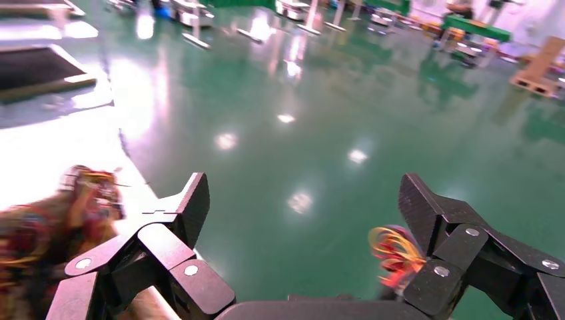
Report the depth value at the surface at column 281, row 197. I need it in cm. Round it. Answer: Roughly 172 centimeters.
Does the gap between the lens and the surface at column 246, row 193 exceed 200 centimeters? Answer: No.
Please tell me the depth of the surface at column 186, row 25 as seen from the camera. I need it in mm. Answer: The depth is 3874 millimeters.
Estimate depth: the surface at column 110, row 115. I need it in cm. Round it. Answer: It's about 144 centimeters away.
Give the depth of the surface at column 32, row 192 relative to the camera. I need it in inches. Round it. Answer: Approximately 28 inches.
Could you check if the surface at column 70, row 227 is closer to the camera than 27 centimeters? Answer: No.
